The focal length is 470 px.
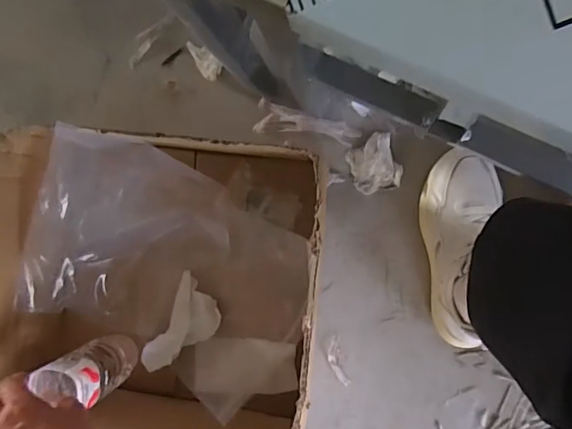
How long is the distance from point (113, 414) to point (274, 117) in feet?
1.42

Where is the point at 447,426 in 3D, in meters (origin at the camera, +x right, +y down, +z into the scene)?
(0.220, 0.289, 0.644)

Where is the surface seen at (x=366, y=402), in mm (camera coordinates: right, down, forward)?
(113, 261, 657)

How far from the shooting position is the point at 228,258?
0.63 meters

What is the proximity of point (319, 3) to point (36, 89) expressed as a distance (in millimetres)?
636

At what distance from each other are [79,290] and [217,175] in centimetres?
24.5

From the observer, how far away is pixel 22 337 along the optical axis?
0.63m

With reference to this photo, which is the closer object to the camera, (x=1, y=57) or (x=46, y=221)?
(x=46, y=221)

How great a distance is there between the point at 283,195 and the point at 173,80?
0.747 ft

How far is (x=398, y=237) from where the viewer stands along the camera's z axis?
0.64 meters

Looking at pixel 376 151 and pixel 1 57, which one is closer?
pixel 376 151

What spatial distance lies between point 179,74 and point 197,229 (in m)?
0.22

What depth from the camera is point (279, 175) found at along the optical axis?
0.62 m

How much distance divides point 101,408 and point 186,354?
126 mm

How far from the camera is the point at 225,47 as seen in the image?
507 millimetres

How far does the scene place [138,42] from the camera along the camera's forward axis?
66.4 cm

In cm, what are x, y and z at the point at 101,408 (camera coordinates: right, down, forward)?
(-22.5, 23.7, 57.6)

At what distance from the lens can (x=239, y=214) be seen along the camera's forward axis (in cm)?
61.4

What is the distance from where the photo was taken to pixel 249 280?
0.64 metres

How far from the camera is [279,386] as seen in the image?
644mm
